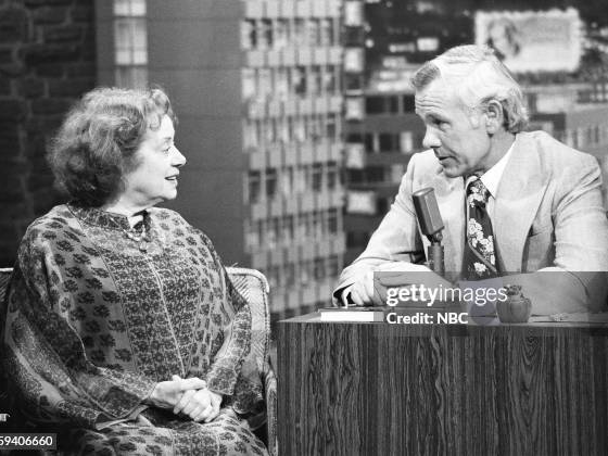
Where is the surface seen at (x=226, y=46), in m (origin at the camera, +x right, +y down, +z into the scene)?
(-0.40, -0.94, 11.62)

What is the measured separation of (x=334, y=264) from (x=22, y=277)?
627 centimetres

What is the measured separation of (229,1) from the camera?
37.9 ft

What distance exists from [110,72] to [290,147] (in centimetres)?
104

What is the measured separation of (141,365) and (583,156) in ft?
4.35

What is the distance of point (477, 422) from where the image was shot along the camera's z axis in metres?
4.99

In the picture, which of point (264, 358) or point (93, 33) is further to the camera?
point (93, 33)

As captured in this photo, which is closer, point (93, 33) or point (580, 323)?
point (580, 323)

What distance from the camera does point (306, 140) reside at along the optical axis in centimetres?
1193

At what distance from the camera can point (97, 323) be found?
5.98 metres

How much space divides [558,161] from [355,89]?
567cm

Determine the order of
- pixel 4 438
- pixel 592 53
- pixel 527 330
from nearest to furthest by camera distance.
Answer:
1. pixel 527 330
2. pixel 4 438
3. pixel 592 53

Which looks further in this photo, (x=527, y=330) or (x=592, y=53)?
(x=592, y=53)

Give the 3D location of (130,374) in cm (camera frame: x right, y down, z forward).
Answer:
(-46, 39, 599)

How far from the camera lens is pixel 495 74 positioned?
19.9 ft

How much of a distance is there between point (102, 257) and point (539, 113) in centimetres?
539

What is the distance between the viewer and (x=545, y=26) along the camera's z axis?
1099cm

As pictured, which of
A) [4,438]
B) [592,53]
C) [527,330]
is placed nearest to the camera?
[527,330]

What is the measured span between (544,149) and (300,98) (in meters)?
5.81

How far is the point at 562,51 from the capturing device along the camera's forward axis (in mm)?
10987

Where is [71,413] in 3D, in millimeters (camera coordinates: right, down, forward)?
(-589, 469, 5694)

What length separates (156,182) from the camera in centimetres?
629

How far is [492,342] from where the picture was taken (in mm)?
4979
